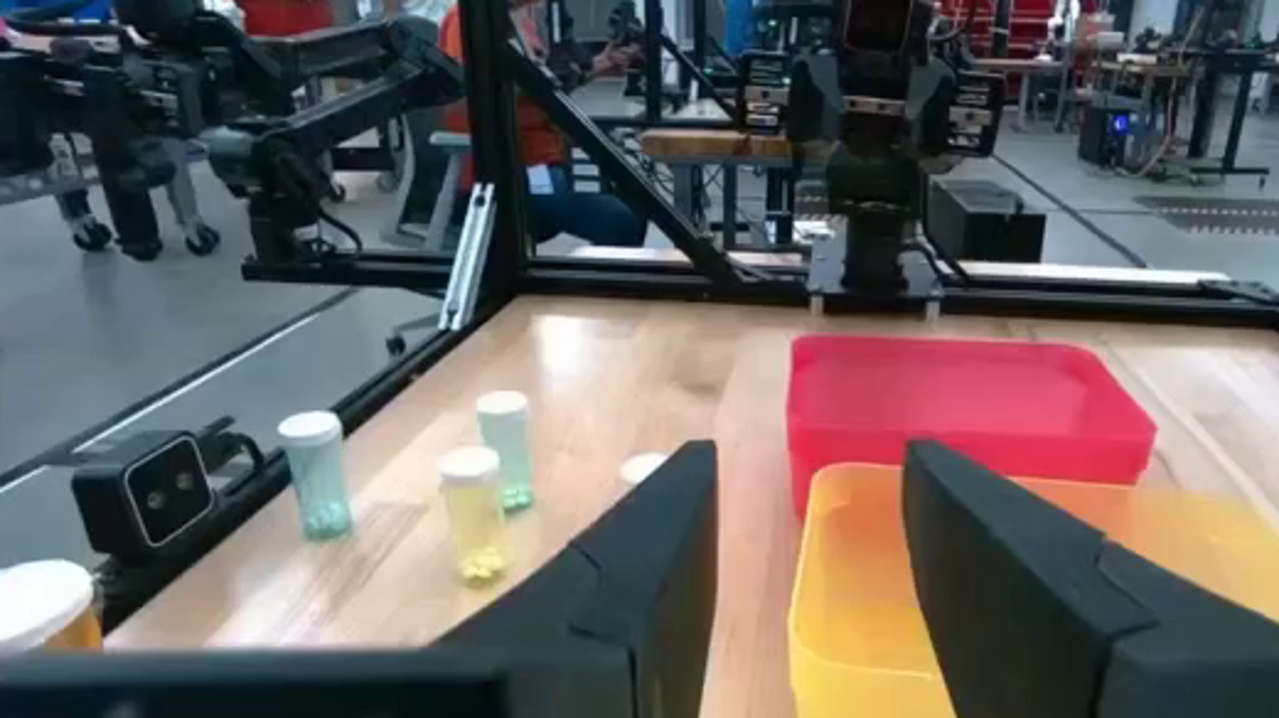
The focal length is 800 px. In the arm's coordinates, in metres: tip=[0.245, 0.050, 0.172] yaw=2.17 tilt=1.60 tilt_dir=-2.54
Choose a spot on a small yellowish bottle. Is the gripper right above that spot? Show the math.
Small yellowish bottle: at (471, 465)
Going straight down, the gripper lands: below the image
Error right in the image ≈ -0.143 m
Error up in the image ≈ 0.241 m
Image right, in the arm's axes = (cos(yaw), sin(yaw)) = (cos(2.17), sin(2.17)) = (-0.564, 0.826)
Image up, in the arm's axes = (-sin(yaw), cos(yaw)) = (-0.826, -0.564)
Move = error right × image right + error up × image up = -0.143 × (-0.564, 0.826) + 0.241 × (-0.826, -0.564) = (-0.118, -0.254) m
New position = tip + move = (0.245, 0.050) + (-0.118, -0.254) = (0.127, -0.204) m
Length of the move = √((-0.118)² + (-0.254)²) = 0.280 m
Lined up (within 0.02 m)? 0.280 ≥ 0.02, so no
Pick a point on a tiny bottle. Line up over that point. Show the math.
Tiny bottle: at (313, 429)
Going straight down, the gripper lands: below the image
Error right in the image ≈ -0.225 m
Error up in the image ≈ 0.256 m
Image right, in the arm's axes = (cos(yaw), sin(yaw)) = (cos(2.17), sin(2.17)) = (-0.564, 0.826)
Image up, in the arm's axes = (-sin(yaw), cos(yaw)) = (-0.826, -0.564)
Move = error right × image right + error up × image up = -0.225 × (-0.564, 0.826) + 0.256 × (-0.826, -0.564) = (-0.085, -0.330) m
New position = tip + move = (0.245, 0.050) + (-0.085, -0.330) = (0.160, -0.280) m
Length of the move = √((-0.085)² + (-0.330)²) = 0.341 m
Already lined up (within 0.02 m)? 0.341 ≥ 0.02, so no
